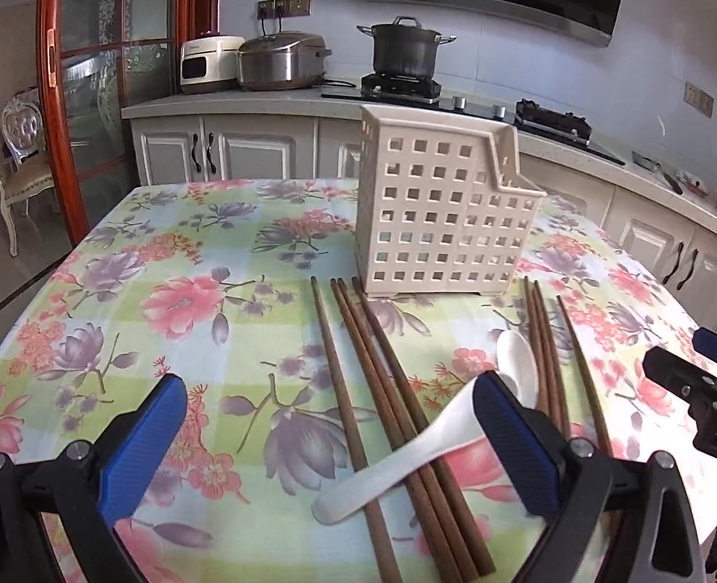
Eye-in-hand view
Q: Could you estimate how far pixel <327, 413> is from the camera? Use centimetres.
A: About 20.4 cm
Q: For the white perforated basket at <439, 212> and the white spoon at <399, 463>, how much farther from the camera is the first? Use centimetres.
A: About 9.0 cm
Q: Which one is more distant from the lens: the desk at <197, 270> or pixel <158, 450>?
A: The desk at <197, 270>
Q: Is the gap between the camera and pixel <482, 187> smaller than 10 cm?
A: No
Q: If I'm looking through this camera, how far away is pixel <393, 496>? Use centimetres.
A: About 16.3 cm
